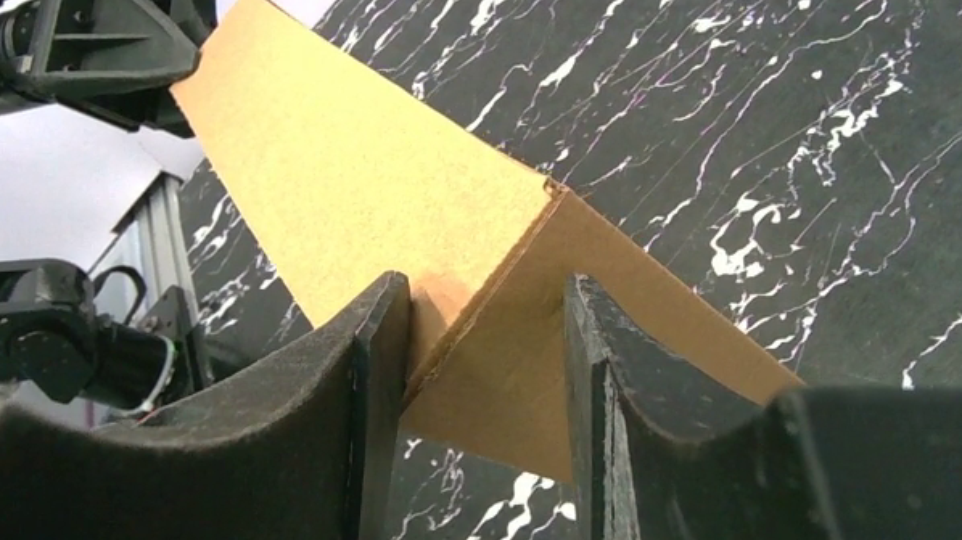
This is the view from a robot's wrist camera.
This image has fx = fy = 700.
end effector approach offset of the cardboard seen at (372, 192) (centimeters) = 3.4
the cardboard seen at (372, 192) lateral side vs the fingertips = left
